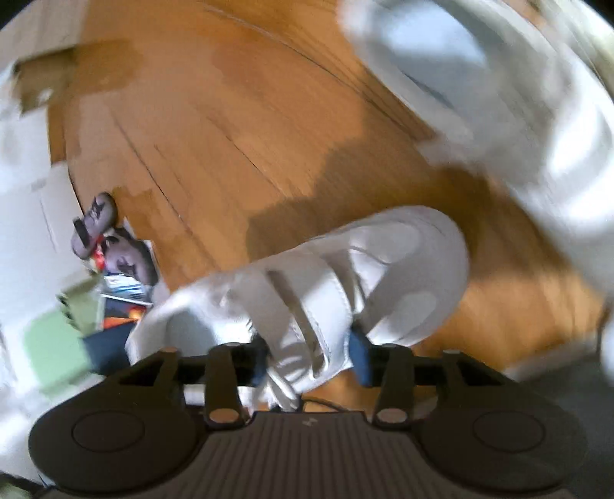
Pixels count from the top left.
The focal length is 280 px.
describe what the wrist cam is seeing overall The camera looks down at a wooden plank floor with white slippers on it, one near the center and another blurry white one at the upper right. A black gripper reaches in from the bottom edge, over the nearer slipper. On the left there's some clutter, including small dark grey shoe-like objects and blurry white and pale green items.
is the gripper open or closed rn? Open
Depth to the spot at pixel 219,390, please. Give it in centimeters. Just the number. 6.7
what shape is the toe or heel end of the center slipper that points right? Rounded
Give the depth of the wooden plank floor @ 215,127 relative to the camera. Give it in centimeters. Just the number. 29.2
